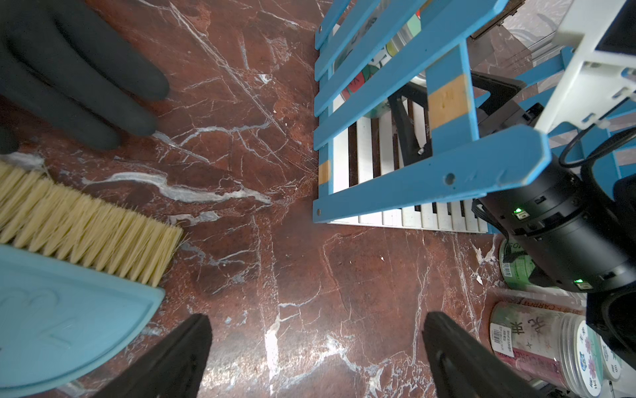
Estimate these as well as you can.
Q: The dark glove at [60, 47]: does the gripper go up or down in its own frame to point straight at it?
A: Up
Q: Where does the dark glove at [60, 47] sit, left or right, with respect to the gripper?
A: Left
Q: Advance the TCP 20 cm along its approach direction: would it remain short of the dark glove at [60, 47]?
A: No
